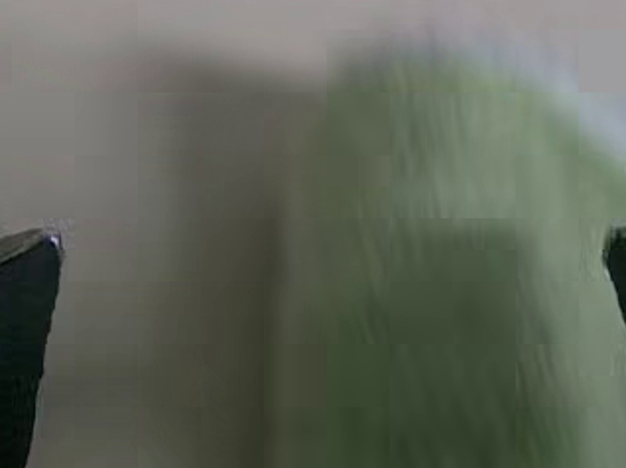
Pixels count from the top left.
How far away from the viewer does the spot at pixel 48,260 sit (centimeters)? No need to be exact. It's about 9 centimeters away.
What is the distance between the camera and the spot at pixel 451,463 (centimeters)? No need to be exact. It's about 11 centimeters away.
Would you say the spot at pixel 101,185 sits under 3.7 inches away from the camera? no
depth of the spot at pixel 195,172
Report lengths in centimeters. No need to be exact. About 14 centimeters.
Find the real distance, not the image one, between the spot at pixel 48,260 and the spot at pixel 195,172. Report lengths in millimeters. My estimate is 47 millimeters.
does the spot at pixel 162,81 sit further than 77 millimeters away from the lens yes
